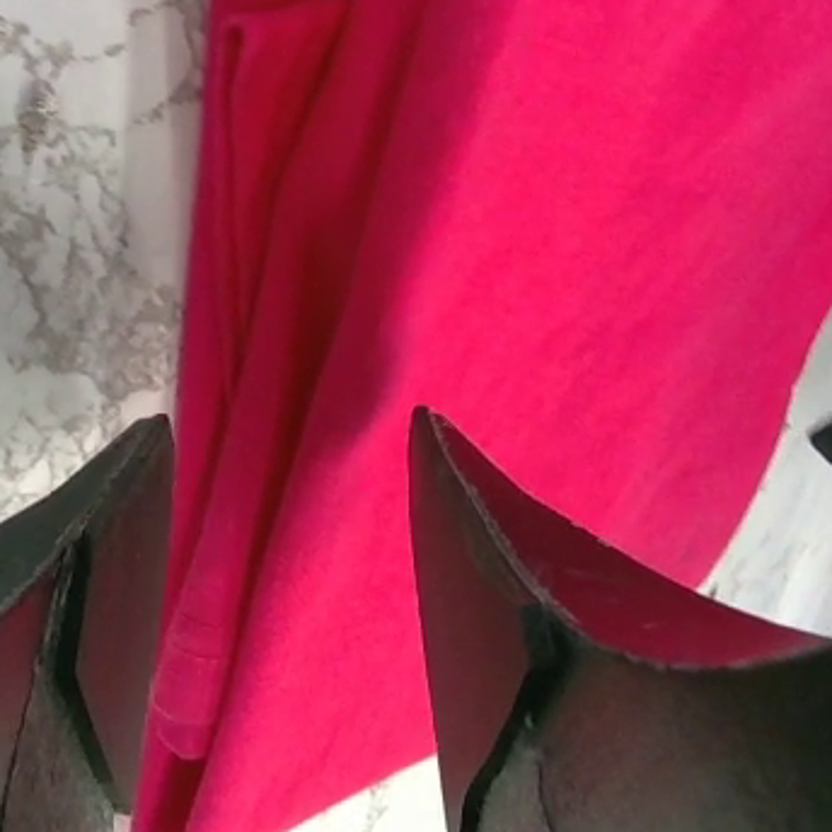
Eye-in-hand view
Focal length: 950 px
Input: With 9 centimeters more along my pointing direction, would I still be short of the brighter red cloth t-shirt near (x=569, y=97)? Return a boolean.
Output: false
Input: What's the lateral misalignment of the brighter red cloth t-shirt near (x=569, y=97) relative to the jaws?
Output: right: 1.8 inches
